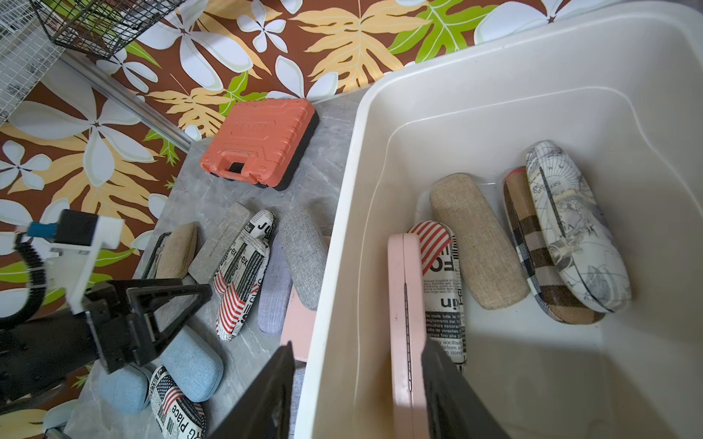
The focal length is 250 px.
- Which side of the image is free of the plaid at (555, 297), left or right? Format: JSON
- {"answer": "left"}
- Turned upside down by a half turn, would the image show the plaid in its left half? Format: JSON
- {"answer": "yes"}
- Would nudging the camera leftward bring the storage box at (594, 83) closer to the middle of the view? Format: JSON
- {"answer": "no"}
